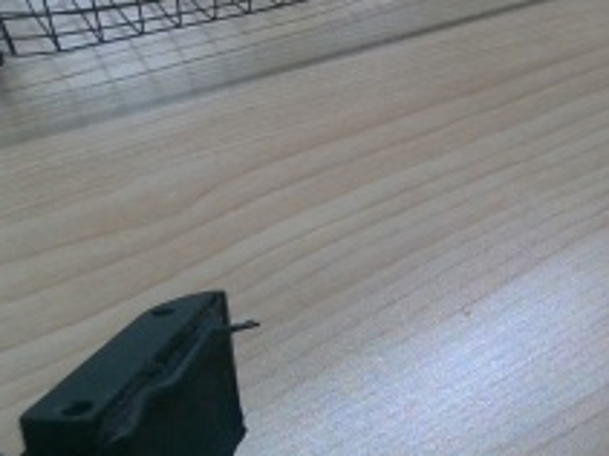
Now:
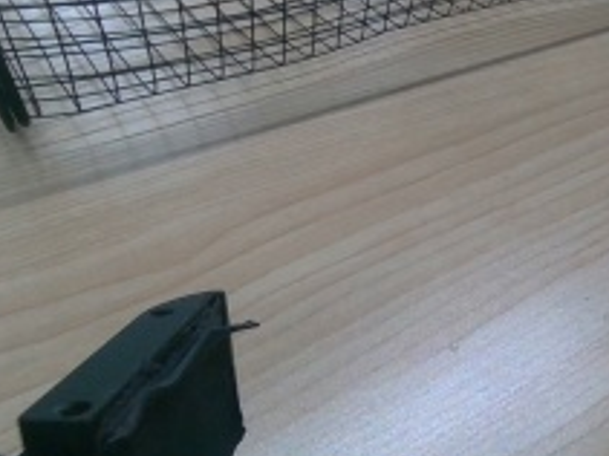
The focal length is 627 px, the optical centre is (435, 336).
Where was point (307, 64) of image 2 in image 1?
[309, 6]
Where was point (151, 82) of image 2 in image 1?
[138, 21]
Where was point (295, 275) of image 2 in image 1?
[294, 231]
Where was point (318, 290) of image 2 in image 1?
[319, 247]
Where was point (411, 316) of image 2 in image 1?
[420, 277]
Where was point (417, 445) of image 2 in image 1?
[426, 417]
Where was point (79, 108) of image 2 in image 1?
[59, 47]
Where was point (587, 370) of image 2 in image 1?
out of view
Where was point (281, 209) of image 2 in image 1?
[279, 160]
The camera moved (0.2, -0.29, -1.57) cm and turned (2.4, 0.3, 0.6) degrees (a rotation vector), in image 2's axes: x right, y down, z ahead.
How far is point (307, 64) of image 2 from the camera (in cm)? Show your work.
In image 1: (309, 6)
Lens distortion: small
With the camera's turn undone = (309, 6) rotated by (-2.4, -0.3, -0.6) degrees = (305, 40)
Disparity in y = 40 - 64 = -24 px
Pixels from centre = 40 - 336 = -296 px
Depth = (focal length × move down - pixels from centre × move ahead) / disparity = (627 × (-0.29) - (-296) × (-1.57)) / (-24) = (-181.83 - 464.72) / (-24) = -646.55 / (-24) = 26.9 cm
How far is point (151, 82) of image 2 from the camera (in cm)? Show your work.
In image 1: (138, 21)
Lens distortion: small
With the camera's turn undone = (138, 21) rotated by (-2.4, -0.3, -0.6) degrees = (137, 56)
Disparity in y = 56 - 82 = -26 px
Pixels from centre = 56 - 336 = -280 px
Depth = (focal length × move down - pixels from centre × move ahead) / disparity = (627 × (-0.29) - (-280) × (-1.57)) / (-26) = (-181.83 - 439.6) / (-26) = -621.43 / (-26) = 23.9 cm
